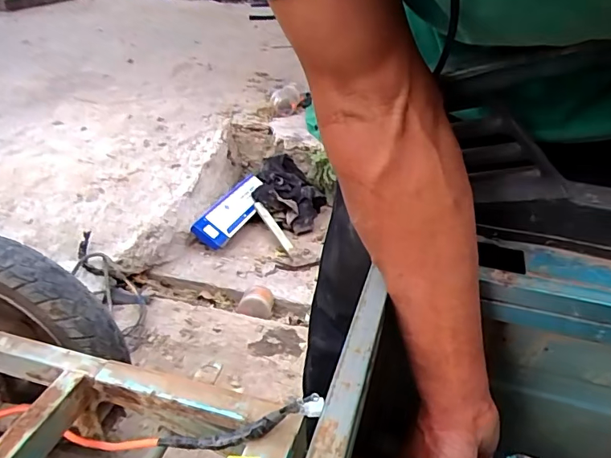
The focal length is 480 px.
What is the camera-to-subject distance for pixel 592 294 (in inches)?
14.84

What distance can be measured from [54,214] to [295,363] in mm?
866

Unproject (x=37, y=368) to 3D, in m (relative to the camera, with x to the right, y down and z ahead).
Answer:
(-0.349, 0.182, 0.642)

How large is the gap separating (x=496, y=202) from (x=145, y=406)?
48.3 cm

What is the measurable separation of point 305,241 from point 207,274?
331 mm

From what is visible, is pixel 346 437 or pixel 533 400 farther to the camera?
pixel 533 400

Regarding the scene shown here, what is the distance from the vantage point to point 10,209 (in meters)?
1.47

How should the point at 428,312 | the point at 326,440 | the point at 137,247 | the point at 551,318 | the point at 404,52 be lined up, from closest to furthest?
1. the point at 326,440
2. the point at 404,52
3. the point at 428,312
4. the point at 551,318
5. the point at 137,247

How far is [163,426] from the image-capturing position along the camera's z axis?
0.63m

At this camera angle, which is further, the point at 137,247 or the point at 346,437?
the point at 137,247

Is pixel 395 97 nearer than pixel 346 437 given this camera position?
No

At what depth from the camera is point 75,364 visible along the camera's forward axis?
0.63 m

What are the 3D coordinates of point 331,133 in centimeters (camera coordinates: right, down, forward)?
(1.9, -6.8, 34.1)

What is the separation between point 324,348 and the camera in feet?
2.33

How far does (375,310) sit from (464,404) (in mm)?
103

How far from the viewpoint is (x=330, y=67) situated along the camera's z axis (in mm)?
303

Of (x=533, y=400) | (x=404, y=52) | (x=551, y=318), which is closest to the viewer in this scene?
(x=404, y=52)

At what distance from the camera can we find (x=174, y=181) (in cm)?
151.8

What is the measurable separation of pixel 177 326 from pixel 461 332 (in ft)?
3.06

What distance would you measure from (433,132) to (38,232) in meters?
1.36

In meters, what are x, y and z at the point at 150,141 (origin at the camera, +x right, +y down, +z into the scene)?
(-0.553, -0.316, 1.744)

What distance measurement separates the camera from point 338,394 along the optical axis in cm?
28.6

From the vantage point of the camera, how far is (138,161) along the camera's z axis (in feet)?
5.38
